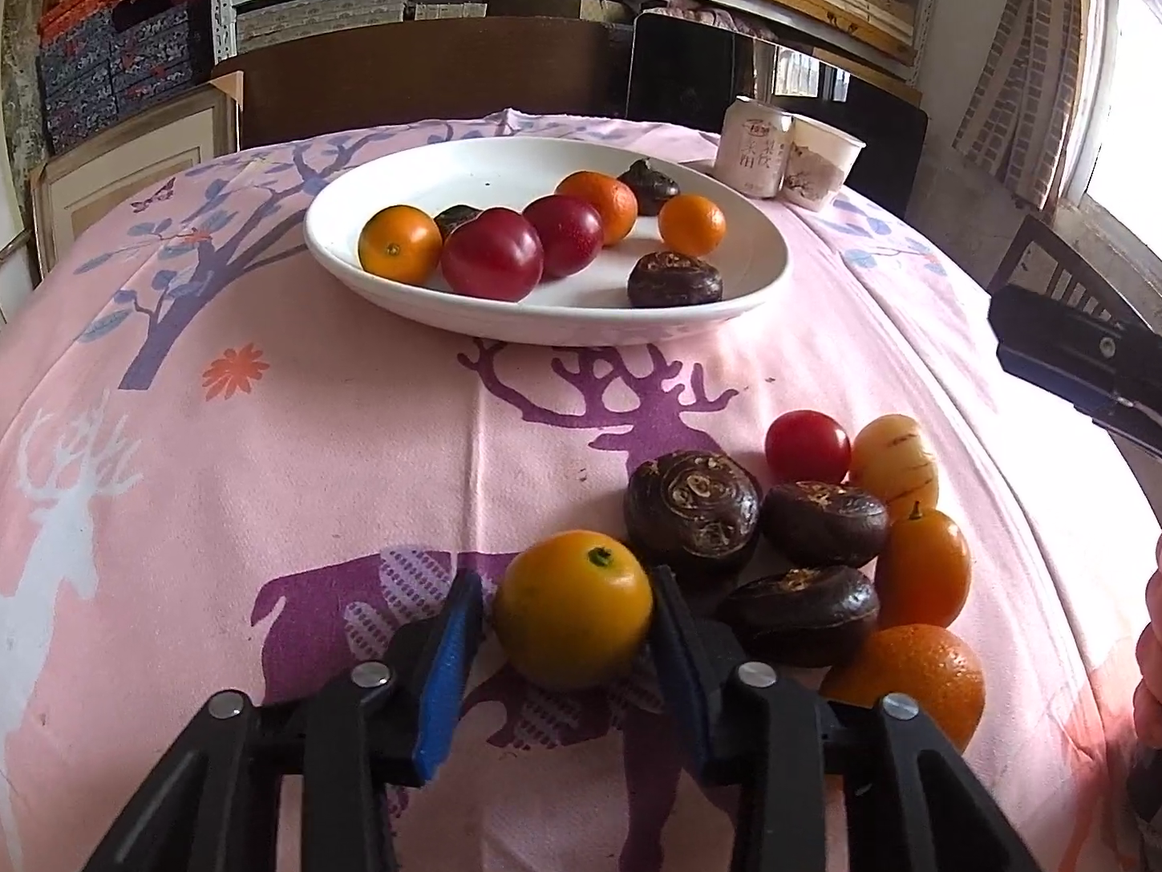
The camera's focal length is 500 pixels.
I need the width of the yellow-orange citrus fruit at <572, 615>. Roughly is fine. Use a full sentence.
Width-wise, the yellow-orange citrus fruit at <572, 615> comes in at 3 cm.
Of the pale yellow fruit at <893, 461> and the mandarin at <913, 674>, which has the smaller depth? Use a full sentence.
In the depth comparison of the pale yellow fruit at <893, 461> and the mandarin at <913, 674>, the closer one is the mandarin.
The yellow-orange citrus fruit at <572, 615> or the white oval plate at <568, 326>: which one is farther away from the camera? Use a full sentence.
In terms of distance to the camera, between the yellow-orange citrus fruit at <572, 615> and the white oval plate at <568, 326> the larger belongs to the white oval plate.
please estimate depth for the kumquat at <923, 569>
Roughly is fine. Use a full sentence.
From the viewpoint of this photo, the kumquat at <923, 569> is 11 cm away.
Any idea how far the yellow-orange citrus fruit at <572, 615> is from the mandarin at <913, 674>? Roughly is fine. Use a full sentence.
The distance from the yellow-orange citrus fruit at <572, 615> to the mandarin at <913, 674> is 8 cm.
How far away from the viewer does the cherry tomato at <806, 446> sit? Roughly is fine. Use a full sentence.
The depth of the cherry tomato at <806, 446> is 15 cm.
